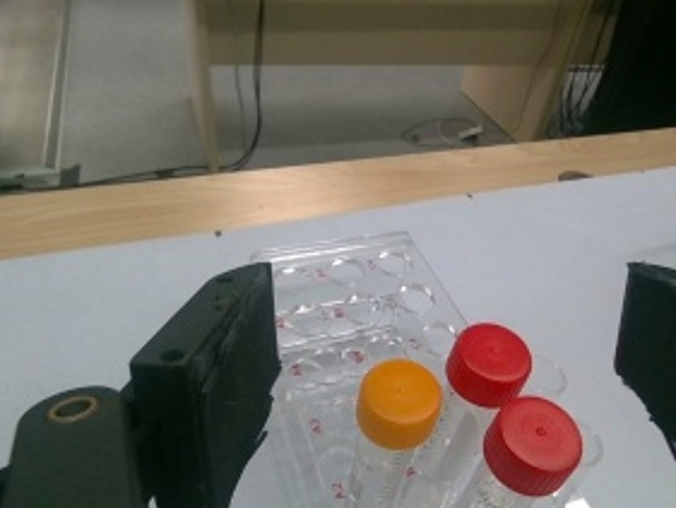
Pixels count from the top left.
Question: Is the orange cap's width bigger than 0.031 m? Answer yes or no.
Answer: No

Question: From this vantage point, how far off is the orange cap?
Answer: 0.130 m

